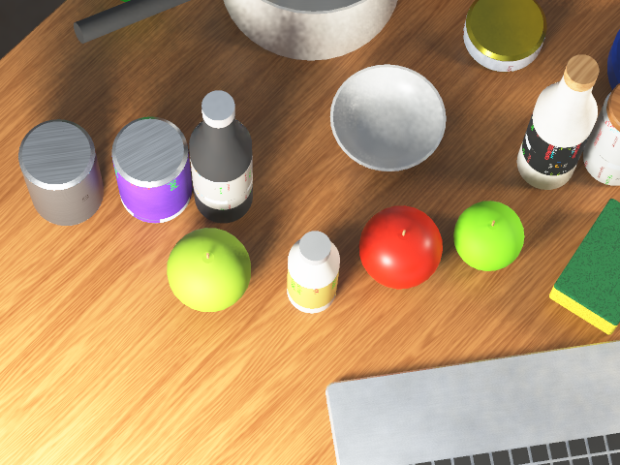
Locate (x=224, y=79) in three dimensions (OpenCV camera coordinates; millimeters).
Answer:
(-90, -160, 1894)

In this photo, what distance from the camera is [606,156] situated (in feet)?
5.907

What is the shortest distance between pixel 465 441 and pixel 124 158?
16.95 inches

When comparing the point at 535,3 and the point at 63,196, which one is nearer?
the point at 63,196

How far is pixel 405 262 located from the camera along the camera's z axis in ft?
5.767

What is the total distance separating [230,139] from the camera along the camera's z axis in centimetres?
167.7

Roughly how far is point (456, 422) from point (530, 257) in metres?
0.194

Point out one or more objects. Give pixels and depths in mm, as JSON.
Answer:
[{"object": "bottle", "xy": [221, 161], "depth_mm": 1697}]

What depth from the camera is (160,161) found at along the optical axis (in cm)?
174.3

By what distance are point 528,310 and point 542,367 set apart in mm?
65

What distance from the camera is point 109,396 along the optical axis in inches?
69.96

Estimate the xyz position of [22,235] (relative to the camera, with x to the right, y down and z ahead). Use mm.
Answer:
(-291, 3, 1831)

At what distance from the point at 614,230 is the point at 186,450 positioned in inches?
18.87

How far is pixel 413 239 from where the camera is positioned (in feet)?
5.772

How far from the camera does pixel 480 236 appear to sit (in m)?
1.776

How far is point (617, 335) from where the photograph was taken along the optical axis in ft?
5.940

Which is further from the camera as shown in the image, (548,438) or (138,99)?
(138,99)
